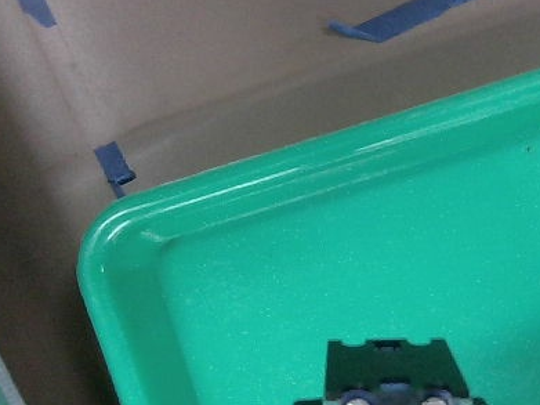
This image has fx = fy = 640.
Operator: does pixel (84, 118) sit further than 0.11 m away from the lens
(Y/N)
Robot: Y
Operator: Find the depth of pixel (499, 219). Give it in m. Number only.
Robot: 0.248
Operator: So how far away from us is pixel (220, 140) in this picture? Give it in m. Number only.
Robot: 0.263
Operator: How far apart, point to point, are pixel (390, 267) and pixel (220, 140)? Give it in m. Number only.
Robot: 0.086
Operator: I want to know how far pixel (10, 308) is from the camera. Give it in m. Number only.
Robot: 0.280
